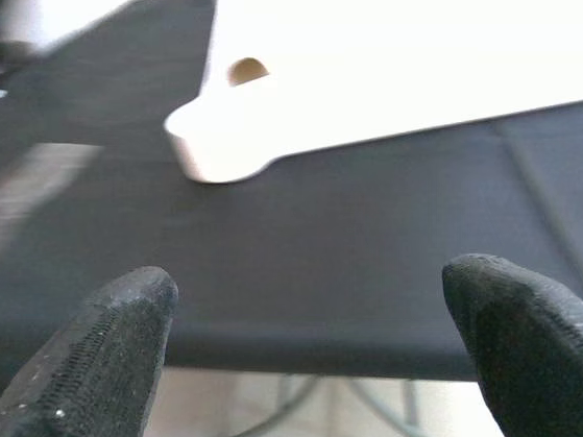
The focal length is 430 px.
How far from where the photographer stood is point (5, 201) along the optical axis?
0.346 m

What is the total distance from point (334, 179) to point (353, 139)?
1.93 inches

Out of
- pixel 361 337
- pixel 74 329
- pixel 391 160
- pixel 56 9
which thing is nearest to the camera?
pixel 74 329

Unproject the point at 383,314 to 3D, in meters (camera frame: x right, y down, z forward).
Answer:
(0.046, 0.048, 0.213)

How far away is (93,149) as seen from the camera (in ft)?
1.292

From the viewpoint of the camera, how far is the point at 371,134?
335mm

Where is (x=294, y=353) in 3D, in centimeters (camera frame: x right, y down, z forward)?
(0.1, 6.5, 20.3)

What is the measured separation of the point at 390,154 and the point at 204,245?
0.500 feet

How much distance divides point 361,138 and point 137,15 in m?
0.709

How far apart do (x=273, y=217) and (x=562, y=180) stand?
0.608ft

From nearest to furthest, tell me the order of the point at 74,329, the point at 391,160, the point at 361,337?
the point at 74,329
the point at 361,337
the point at 391,160

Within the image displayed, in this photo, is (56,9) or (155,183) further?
(56,9)

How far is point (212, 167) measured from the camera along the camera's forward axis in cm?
31.4

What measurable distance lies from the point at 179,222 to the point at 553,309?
0.825 ft

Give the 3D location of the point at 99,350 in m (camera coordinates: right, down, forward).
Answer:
(-0.030, 0.021, 0.065)

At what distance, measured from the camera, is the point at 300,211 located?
285 mm

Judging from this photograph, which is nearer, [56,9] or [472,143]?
[472,143]

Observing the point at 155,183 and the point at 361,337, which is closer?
the point at 361,337

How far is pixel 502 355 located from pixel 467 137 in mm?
276

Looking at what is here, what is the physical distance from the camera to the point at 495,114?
33.5 centimetres

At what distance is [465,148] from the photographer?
31.3cm

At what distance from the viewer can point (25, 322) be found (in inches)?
9.54

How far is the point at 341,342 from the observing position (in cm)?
20.4
